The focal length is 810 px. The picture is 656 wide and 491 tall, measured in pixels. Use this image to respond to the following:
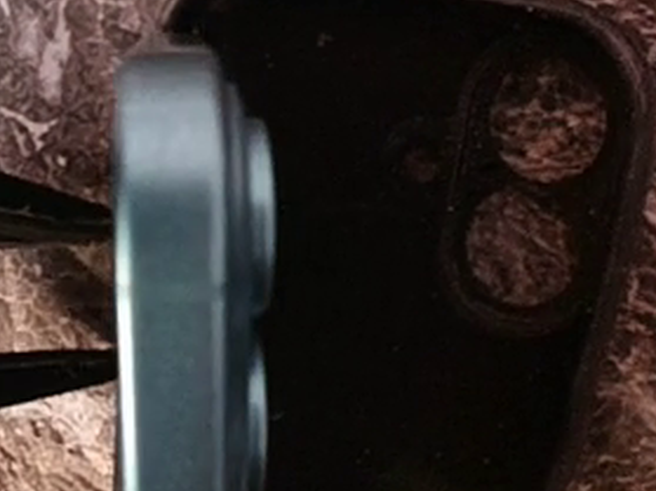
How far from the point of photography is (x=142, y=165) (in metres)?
0.06

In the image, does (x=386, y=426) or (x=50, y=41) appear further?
(x=50, y=41)

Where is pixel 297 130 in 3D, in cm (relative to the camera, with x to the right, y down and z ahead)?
(-0.5, -1.8, 12.6)

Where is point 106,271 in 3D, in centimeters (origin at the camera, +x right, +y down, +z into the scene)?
(-4.3, 0.5, 15.3)

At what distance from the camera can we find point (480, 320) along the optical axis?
0.12m

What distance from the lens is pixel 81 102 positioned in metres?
0.15

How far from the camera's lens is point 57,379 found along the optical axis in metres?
0.13

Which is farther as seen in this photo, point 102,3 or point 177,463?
point 102,3

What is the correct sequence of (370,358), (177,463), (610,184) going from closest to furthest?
(177,463) → (610,184) → (370,358)

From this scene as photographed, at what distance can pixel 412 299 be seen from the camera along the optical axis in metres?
0.12

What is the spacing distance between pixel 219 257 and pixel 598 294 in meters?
0.07

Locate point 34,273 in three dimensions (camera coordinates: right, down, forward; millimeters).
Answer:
(-63, 6, 164)

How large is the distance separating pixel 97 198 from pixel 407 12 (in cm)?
7.2

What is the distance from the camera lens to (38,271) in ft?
0.54

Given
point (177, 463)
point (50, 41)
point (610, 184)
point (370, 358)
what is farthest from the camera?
point (50, 41)

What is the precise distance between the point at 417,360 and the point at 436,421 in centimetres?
1.0

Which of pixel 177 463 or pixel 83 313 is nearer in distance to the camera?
pixel 177 463

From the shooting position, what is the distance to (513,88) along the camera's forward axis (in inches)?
4.27

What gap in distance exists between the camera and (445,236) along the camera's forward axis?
11.7cm

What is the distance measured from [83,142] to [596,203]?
96 mm

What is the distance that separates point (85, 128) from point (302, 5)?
0.05 m

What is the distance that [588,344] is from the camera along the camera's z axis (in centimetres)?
10.9
